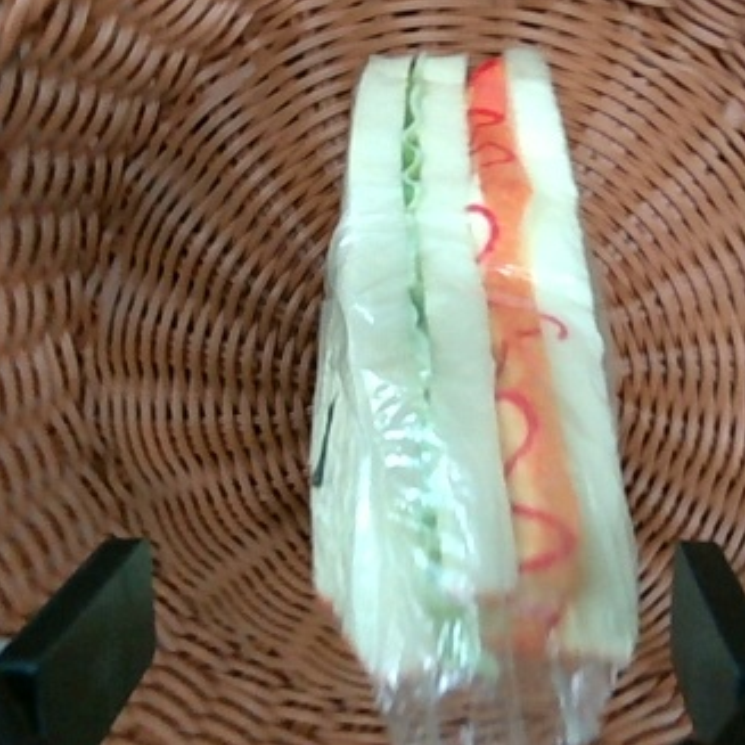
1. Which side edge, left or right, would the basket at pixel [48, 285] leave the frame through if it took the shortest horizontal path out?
left
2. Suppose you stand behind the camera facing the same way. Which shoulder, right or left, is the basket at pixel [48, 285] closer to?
left
